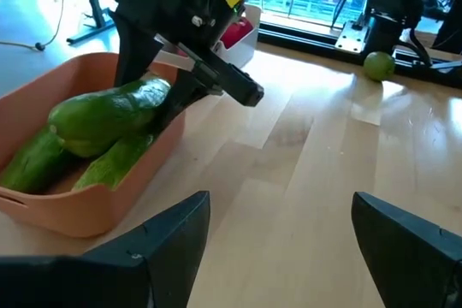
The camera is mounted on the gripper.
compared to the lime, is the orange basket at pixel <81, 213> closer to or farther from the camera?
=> closer
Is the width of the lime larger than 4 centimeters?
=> yep
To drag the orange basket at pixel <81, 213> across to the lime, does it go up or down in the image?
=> up
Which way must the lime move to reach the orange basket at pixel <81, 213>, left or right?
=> left
